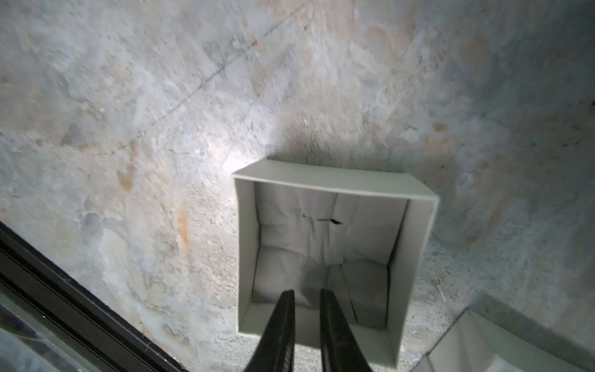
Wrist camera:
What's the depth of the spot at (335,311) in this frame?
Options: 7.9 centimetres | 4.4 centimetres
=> 7.9 centimetres
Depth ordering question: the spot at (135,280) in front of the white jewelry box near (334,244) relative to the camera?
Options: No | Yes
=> No
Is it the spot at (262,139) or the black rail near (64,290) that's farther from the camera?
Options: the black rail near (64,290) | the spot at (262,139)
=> the black rail near (64,290)
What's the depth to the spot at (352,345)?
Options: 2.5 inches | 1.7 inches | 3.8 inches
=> 2.5 inches
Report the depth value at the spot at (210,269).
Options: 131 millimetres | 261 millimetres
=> 131 millimetres
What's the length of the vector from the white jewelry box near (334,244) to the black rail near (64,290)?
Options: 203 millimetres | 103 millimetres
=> 203 millimetres
